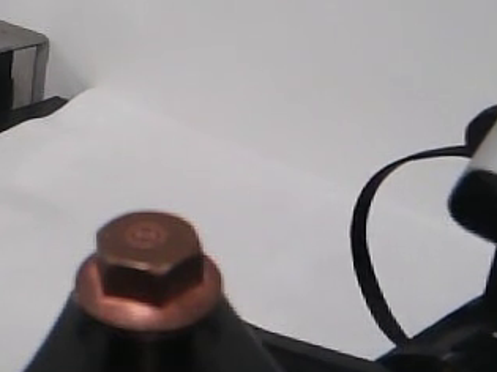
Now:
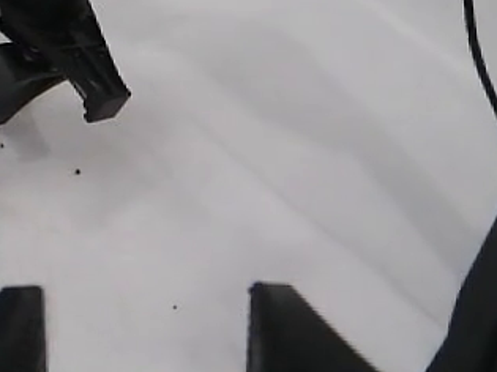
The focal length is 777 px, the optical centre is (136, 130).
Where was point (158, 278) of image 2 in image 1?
out of view
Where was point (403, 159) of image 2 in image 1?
out of view
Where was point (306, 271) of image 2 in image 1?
out of view
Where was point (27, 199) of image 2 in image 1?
out of view
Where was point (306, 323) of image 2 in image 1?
on the gripper
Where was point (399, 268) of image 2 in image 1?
out of view
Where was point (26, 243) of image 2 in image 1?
out of view
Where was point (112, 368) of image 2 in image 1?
out of view
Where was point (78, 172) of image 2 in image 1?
out of view
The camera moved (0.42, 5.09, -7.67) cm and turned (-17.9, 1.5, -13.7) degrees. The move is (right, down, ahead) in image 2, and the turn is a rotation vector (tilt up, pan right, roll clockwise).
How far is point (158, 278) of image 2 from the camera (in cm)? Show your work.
In image 1: out of view, so can't triangulate
Depth by eye ≈ 43.8 cm
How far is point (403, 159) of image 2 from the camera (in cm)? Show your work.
In image 1: out of view, so can't triangulate
Depth by eye ≈ 62.6 cm
